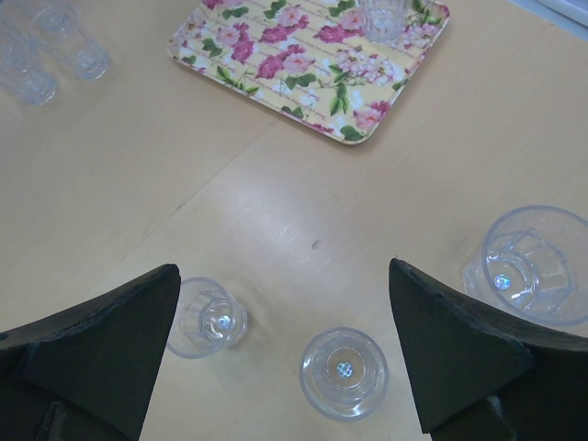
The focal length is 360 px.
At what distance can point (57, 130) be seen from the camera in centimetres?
47.0

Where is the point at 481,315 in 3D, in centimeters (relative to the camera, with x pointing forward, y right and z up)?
(8.7, 4.5, -2.2)

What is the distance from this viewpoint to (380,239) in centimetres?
35.8

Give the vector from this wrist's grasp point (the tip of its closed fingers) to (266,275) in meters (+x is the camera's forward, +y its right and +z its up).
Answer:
(0.216, -0.024, -0.033)

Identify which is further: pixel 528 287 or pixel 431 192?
pixel 431 192

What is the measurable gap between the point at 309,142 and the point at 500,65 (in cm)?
22.7

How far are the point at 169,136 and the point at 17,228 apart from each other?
21.2cm

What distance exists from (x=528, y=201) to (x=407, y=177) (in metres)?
0.116

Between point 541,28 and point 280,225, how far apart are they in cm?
36.7

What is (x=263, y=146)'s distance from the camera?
0.412 metres

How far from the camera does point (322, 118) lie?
16.06 inches

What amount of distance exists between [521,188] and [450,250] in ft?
0.309

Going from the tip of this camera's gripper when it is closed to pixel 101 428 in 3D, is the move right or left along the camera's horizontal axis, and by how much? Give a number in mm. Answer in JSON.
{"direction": "left", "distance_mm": 43}

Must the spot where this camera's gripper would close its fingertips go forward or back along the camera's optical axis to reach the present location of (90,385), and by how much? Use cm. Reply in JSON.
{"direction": "back", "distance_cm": 6.4}

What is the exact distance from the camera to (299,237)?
37.2cm

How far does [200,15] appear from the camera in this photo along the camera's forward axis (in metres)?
0.488

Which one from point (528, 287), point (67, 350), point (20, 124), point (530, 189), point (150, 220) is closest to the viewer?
point (67, 350)

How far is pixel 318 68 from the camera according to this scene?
428 mm

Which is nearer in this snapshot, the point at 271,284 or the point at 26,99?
the point at 271,284

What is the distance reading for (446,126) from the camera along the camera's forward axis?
1.260ft

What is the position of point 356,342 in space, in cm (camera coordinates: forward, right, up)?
(33.0, 5.6, -10.8)

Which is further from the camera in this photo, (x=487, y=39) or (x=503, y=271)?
(x=487, y=39)

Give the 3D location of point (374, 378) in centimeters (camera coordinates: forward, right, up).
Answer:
(31.9, 6.9, -13.7)

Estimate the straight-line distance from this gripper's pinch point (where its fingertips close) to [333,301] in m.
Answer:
0.209

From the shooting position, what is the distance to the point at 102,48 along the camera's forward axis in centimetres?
50.3

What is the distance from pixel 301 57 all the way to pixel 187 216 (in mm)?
233

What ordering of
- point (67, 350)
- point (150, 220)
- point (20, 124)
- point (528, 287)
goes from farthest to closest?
point (20, 124)
point (150, 220)
point (528, 287)
point (67, 350)
